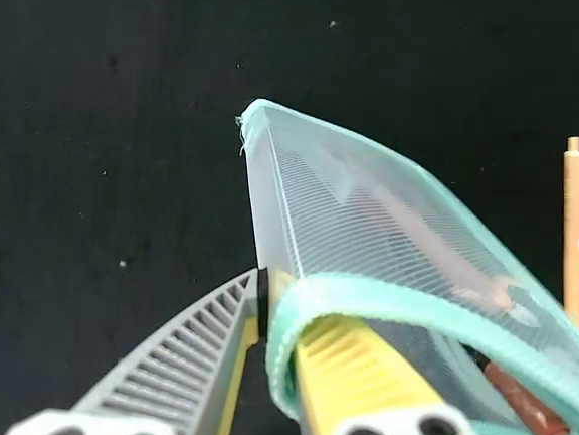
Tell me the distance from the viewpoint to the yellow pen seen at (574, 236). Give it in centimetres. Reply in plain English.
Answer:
From where the picture was taken, the yellow pen seen at (574, 236) is about 30.4 cm away.
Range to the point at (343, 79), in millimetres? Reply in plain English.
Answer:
The point at (343, 79) appears at a camera distance of 306 mm.
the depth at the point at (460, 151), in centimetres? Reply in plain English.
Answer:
The z-distance from the camera to the point at (460, 151) is 31.2 cm.
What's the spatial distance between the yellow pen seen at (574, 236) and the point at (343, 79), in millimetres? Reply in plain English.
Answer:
Taking depth into account, the yellow pen seen at (574, 236) and the point at (343, 79) are 185 mm apart.
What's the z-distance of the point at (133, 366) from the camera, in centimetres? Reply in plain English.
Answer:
The point at (133, 366) appears at a camera distance of 9.0 cm.
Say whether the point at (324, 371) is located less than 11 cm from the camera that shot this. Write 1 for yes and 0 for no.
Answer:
1
